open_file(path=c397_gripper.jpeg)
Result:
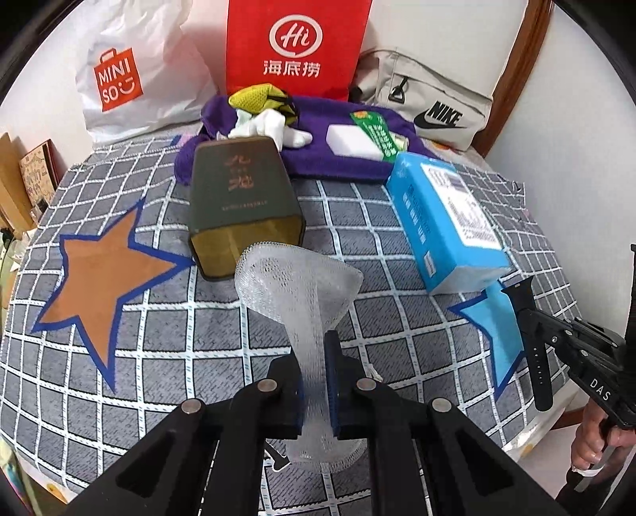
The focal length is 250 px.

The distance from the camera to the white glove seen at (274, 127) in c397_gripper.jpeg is 239 mm.
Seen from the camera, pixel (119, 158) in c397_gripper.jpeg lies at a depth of 248 mm.
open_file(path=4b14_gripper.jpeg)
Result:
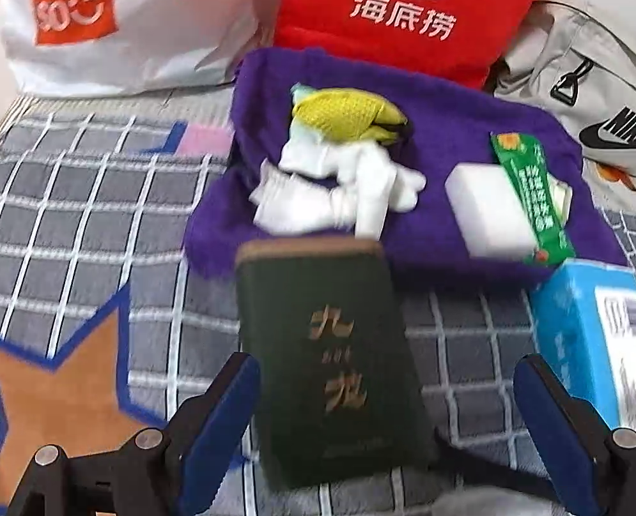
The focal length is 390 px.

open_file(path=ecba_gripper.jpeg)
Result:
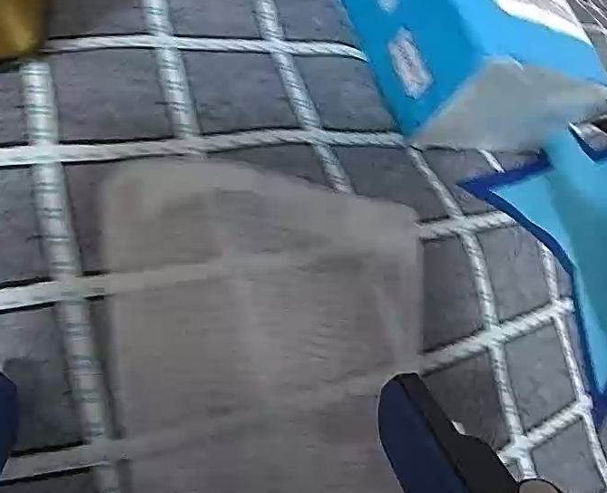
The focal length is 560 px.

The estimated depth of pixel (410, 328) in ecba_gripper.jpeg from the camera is 165 mm.
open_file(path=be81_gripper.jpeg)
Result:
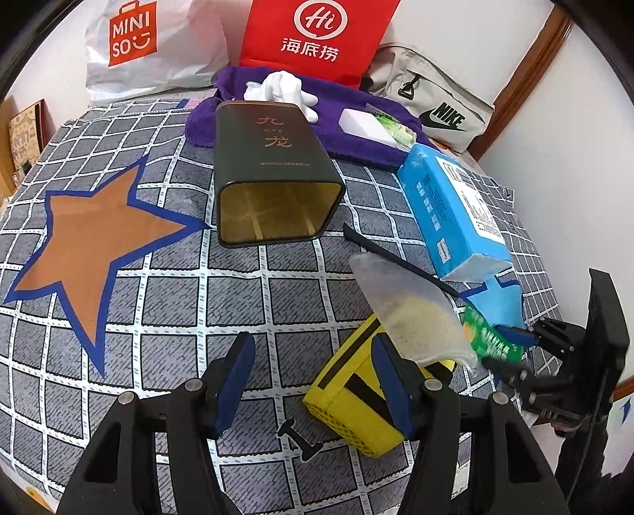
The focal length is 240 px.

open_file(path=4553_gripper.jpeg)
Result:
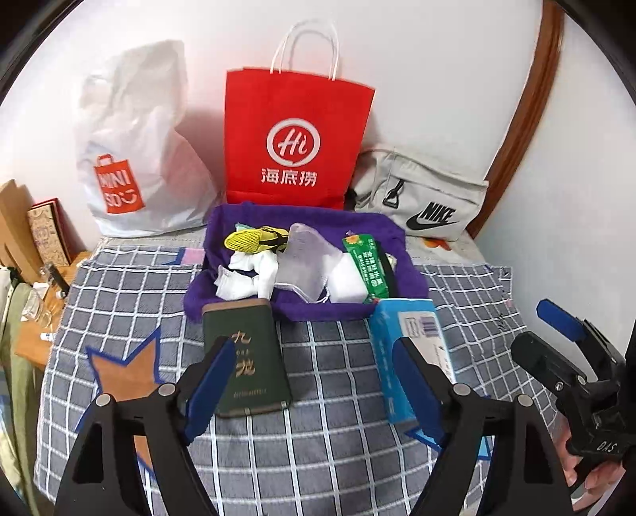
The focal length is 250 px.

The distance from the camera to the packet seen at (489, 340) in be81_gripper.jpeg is 190 mm.
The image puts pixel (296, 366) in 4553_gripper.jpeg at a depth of 289 mm.
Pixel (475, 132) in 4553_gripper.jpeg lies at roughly 460 mm from the camera.
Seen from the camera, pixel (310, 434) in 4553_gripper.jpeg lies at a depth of 236 mm.
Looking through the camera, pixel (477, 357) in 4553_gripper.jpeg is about 325 mm away.
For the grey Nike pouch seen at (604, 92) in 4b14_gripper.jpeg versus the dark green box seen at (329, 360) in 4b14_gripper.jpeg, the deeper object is the grey Nike pouch.
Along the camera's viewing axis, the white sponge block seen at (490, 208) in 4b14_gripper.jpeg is 279 mm out.
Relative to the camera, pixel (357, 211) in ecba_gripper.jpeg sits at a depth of 173 mm.
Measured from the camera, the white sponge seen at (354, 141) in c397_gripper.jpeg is 281 mm away.
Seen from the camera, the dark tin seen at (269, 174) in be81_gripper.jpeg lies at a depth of 126 mm.
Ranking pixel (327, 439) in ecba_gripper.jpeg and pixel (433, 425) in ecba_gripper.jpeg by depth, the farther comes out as pixel (327, 439) in ecba_gripper.jpeg.
